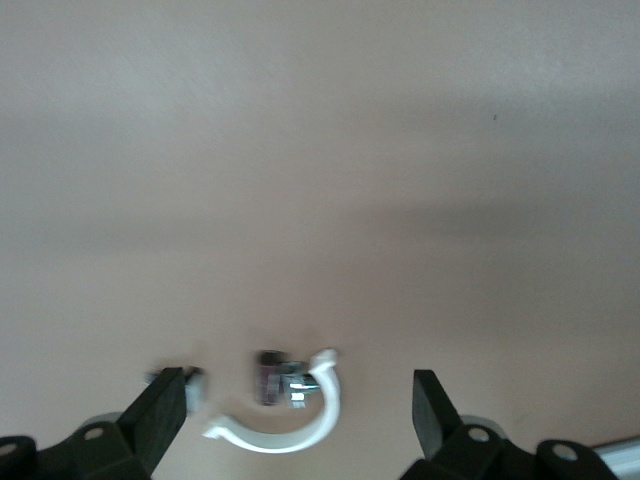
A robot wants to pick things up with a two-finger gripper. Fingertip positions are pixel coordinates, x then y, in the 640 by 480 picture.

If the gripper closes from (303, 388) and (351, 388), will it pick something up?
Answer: No

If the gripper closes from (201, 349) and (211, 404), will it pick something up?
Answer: No

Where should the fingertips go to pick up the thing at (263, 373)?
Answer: [[308, 413], [329, 434]]

